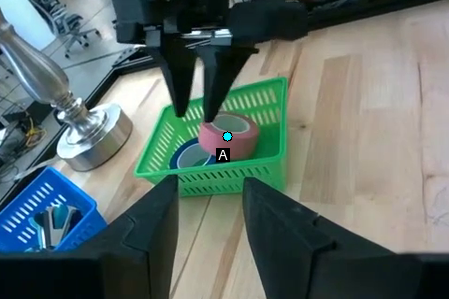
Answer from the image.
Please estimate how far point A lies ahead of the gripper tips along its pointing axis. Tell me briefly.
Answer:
Around 0.171 m forward.
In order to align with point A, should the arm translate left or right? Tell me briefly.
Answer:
Right, as far as I can tell.
